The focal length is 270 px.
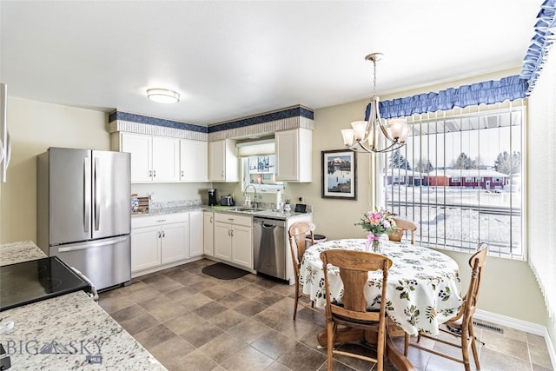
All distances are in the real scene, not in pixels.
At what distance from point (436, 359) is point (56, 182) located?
13.8 ft

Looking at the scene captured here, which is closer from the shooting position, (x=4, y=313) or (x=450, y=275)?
(x=4, y=313)

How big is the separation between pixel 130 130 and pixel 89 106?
1.91ft

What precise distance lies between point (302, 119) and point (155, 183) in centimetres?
281

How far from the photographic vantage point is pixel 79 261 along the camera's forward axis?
10.8ft

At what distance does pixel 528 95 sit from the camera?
7.93 ft

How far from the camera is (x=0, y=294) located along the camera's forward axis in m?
1.20

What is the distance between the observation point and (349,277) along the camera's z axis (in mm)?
1817

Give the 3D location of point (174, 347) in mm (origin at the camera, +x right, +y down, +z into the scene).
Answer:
(-889, 1391, 2322)

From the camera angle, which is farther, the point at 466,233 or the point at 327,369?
the point at 466,233

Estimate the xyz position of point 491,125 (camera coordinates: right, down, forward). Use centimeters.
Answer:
(213, -60, 271)

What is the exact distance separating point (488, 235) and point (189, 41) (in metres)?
3.32

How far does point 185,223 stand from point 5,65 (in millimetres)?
2858

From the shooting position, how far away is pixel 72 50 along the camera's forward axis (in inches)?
88.0

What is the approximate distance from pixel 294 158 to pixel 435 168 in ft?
5.84

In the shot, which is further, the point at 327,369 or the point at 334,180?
the point at 334,180

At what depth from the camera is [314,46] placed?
7.18 ft

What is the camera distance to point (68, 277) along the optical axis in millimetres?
1404

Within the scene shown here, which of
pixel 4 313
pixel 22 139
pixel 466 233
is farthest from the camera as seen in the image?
pixel 22 139

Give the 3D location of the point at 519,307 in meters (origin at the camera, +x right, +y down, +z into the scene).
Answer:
(2.30, 1.16, 2.59)

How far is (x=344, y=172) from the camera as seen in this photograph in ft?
12.3

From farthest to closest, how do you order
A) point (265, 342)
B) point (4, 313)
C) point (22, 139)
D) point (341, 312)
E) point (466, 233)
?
point (22, 139), point (466, 233), point (265, 342), point (341, 312), point (4, 313)

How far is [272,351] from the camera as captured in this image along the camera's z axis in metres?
2.27
